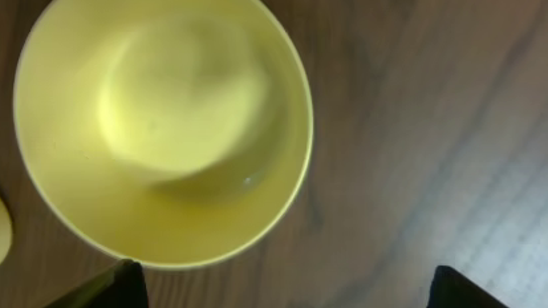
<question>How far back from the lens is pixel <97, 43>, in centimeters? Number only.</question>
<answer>19.1</answer>
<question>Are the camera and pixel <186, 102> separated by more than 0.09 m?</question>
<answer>yep</answer>
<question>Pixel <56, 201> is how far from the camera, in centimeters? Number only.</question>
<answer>17.8</answer>
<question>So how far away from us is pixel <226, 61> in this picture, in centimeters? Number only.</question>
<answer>19.9</answer>
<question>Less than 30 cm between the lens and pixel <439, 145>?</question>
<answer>yep</answer>
